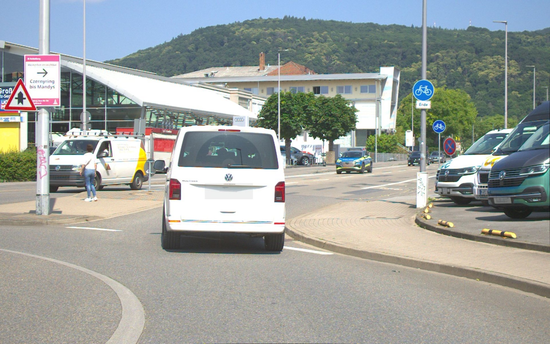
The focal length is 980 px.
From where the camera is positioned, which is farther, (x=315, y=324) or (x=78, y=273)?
(x=78, y=273)

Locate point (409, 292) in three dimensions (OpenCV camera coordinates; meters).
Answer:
(1.55, 1.40, 11.15)

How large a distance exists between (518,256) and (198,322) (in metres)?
6.76

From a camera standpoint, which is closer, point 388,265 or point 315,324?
point 315,324

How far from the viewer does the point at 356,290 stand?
36.5 feet

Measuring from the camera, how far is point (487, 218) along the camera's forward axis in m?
20.0

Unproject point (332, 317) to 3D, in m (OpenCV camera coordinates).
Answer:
(0.55, 1.38, 9.16)

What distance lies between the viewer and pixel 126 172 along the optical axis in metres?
34.8

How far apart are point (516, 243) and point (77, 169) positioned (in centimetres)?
2101

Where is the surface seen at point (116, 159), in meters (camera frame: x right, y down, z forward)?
(-5.45, -0.30, 34.21)

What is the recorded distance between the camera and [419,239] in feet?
55.2

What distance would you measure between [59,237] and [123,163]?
17222 mm

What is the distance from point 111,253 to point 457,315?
260 inches

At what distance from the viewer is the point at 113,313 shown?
8740 mm

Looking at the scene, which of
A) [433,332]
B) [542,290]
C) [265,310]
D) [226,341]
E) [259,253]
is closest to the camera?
[226,341]

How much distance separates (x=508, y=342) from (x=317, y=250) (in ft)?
23.1

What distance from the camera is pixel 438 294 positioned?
11.0 m

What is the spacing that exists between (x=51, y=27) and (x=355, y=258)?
11.1m

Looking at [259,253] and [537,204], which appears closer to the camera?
[259,253]

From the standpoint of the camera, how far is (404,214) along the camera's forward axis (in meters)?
24.1

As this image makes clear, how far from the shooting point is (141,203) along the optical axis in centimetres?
2813

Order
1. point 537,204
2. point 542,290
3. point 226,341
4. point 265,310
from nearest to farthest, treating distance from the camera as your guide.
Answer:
point 226,341, point 265,310, point 542,290, point 537,204

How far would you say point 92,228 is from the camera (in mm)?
20239
